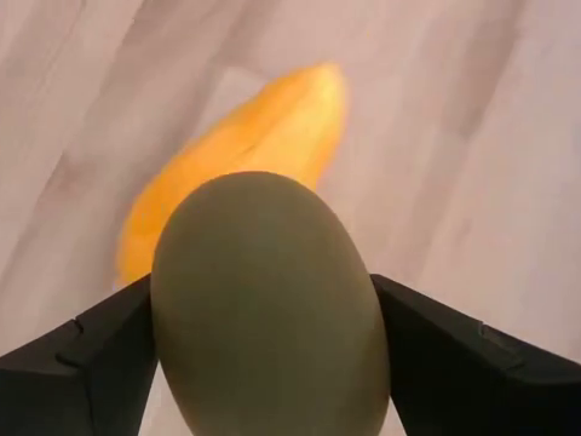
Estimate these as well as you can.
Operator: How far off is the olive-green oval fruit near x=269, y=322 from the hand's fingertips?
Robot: The olive-green oval fruit near x=269, y=322 is 3.0 cm away.
